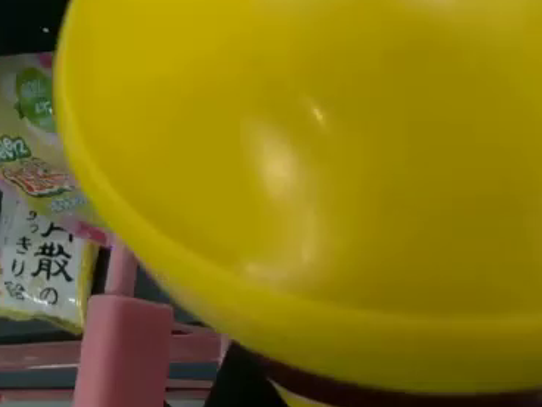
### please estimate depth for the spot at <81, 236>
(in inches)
About 15.0 inches.

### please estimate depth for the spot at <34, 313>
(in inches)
About 18.0 inches.

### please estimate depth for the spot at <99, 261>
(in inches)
About 18.0 inches.

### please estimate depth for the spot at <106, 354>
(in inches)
About 5.7 inches.

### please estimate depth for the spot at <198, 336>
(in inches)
About 15.8 inches.

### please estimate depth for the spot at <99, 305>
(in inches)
About 6.0 inches.

